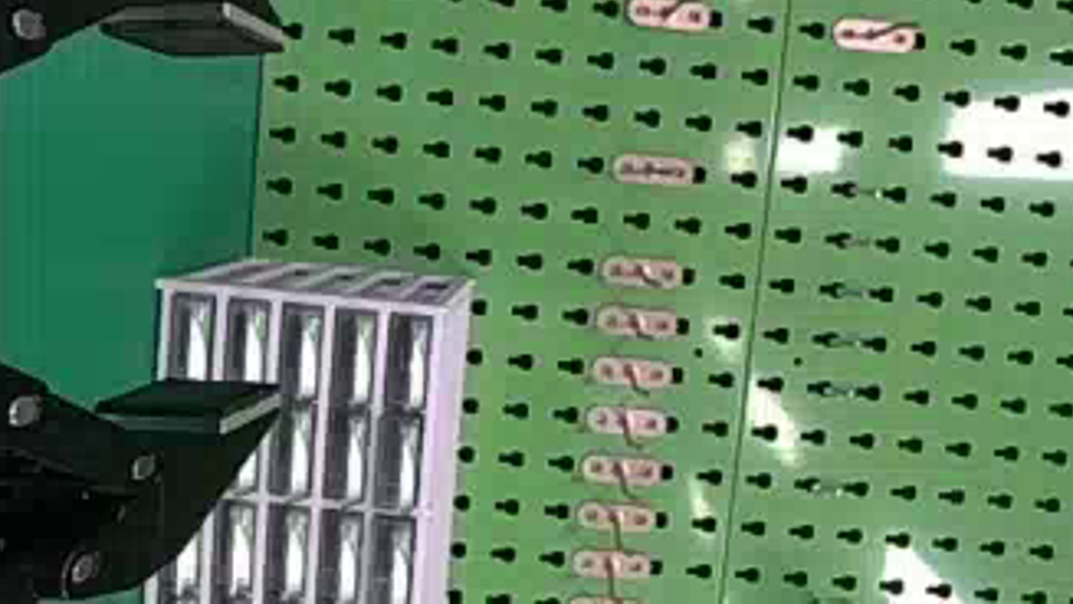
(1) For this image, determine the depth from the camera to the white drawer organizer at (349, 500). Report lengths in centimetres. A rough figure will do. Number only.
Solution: 54
